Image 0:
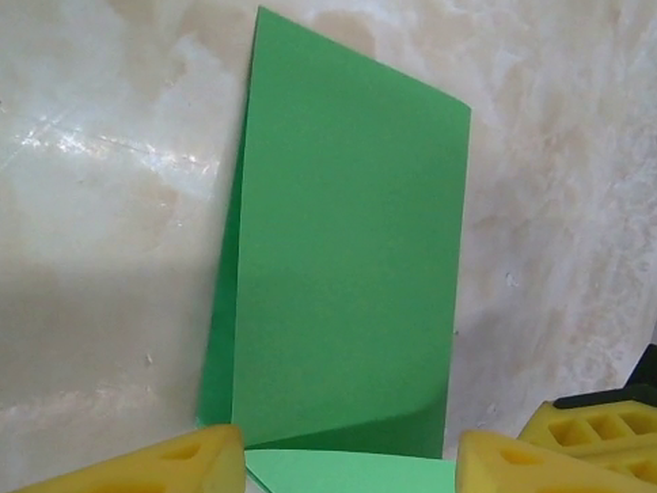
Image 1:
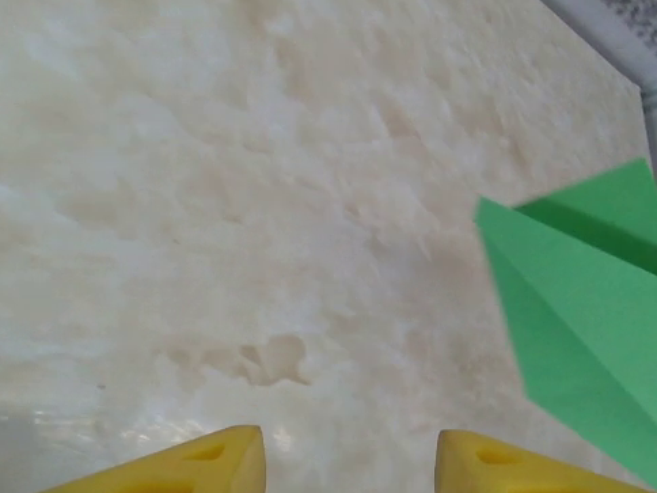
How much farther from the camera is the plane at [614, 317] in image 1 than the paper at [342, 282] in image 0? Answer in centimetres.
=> 8.6
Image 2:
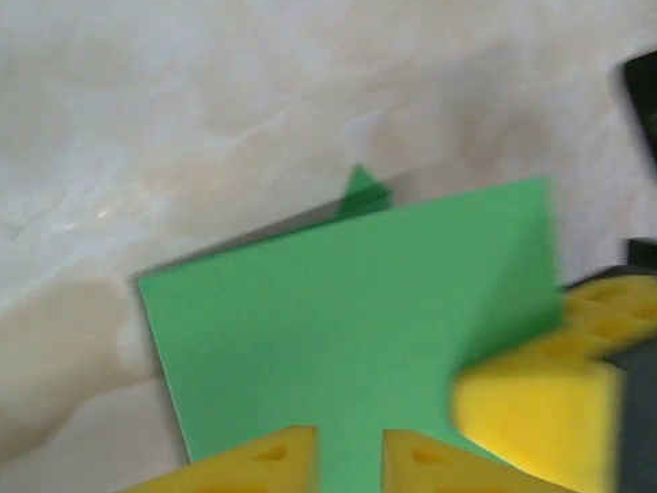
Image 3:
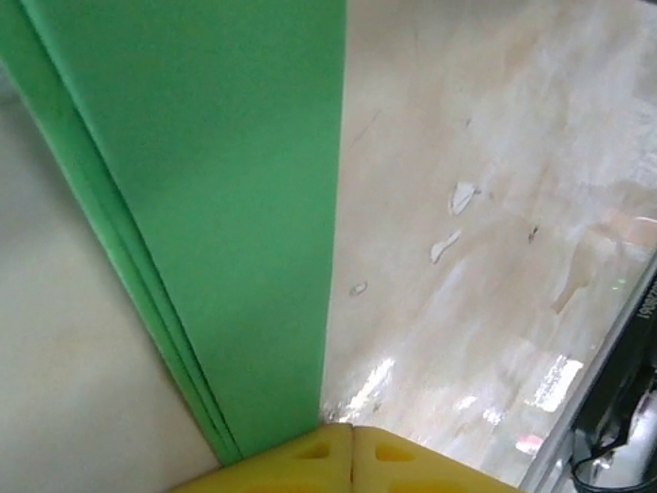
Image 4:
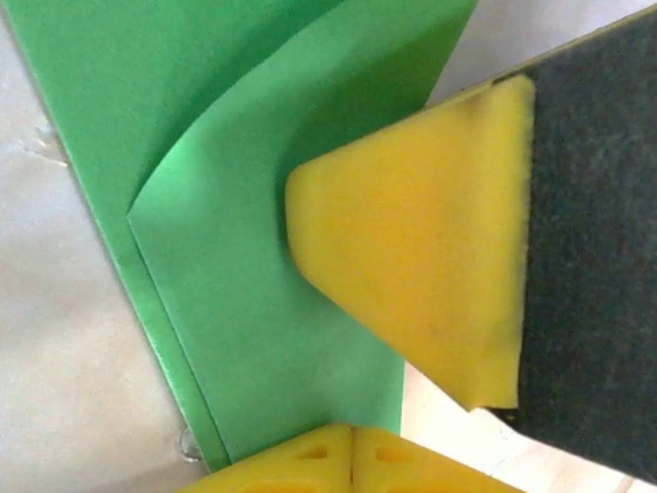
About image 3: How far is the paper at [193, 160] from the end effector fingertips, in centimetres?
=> 6.1
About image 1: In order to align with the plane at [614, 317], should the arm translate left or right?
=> right
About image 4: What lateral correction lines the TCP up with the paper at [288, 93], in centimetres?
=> left 0.9
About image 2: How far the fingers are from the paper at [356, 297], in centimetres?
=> 3.8
